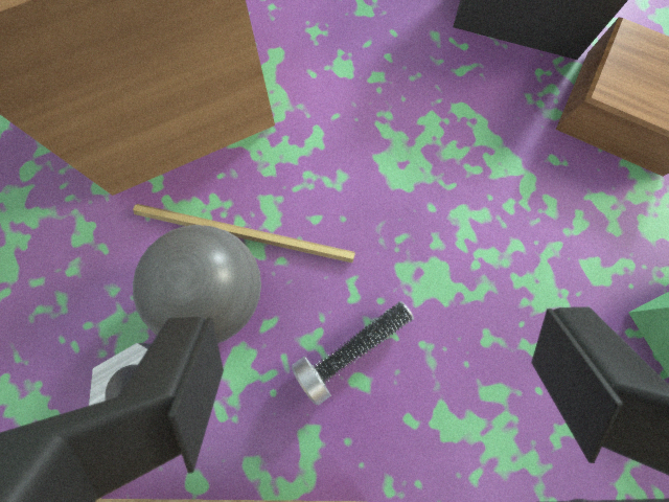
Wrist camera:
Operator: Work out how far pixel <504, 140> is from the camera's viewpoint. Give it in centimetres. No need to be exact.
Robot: ~16 centimetres
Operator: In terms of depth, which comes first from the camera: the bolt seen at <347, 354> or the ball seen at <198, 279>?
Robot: the ball
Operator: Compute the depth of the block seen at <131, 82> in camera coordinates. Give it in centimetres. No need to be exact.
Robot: ~11 centimetres
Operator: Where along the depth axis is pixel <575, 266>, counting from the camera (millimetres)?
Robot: ~152 millimetres
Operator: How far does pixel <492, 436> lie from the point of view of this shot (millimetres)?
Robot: ~138 millimetres
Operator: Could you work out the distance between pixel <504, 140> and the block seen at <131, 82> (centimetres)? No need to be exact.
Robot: ~13 centimetres
